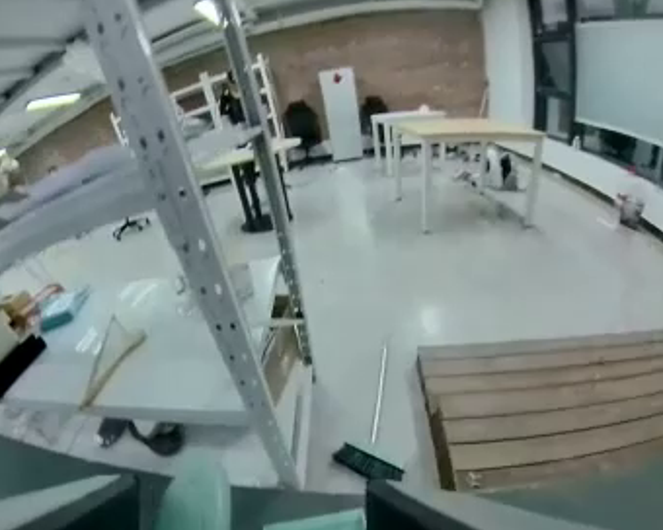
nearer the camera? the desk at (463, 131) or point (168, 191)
It's point (168, 191).

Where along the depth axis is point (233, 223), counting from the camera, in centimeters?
It's roughly 334.3 cm from the lens.

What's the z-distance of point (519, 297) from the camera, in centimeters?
I'd estimate 169.6 cm.

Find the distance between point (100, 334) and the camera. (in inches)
It's about 28.2 in away.

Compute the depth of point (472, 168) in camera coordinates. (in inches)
That's 153.8 in.

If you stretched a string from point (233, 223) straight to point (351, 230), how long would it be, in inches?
Estimated: 57.6 in.

